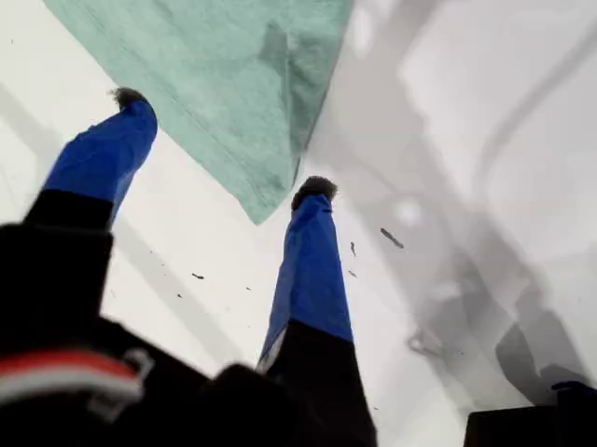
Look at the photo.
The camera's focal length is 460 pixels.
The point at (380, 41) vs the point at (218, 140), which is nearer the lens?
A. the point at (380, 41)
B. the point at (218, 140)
A. the point at (380, 41)
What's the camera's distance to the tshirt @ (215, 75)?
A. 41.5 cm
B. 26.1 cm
B. 26.1 cm
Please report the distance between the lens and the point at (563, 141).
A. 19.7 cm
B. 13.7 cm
A. 19.7 cm
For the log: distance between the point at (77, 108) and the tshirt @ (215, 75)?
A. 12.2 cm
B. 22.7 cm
A. 12.2 cm
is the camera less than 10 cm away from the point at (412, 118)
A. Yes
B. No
B. No
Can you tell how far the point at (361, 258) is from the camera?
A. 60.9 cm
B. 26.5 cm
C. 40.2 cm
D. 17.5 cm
B. 26.5 cm
